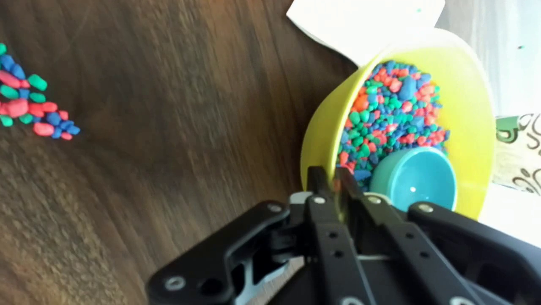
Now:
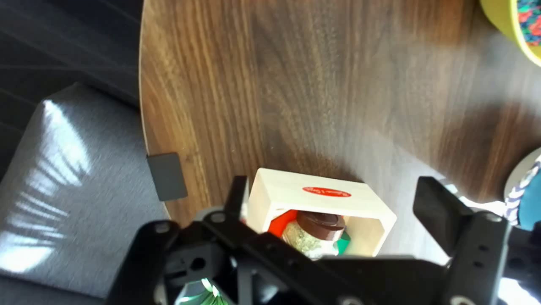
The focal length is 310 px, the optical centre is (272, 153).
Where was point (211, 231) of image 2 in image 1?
on the gripper
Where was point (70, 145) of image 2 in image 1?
out of view
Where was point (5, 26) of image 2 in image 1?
out of view
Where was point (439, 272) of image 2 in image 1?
on the gripper
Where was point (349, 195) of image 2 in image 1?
out of view
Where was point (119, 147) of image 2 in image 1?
out of view
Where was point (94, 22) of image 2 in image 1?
out of view
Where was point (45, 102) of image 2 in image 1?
out of view
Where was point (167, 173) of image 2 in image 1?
out of view
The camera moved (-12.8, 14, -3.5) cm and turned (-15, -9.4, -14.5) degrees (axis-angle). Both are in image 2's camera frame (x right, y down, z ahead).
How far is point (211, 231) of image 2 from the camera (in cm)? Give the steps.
In image 1: it moves with the camera, so can't triangulate
Depth by eye ~ 10.8 cm
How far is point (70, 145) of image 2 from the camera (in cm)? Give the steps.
In image 1: out of view, so can't triangulate
Depth by eye ~ 88.9 cm
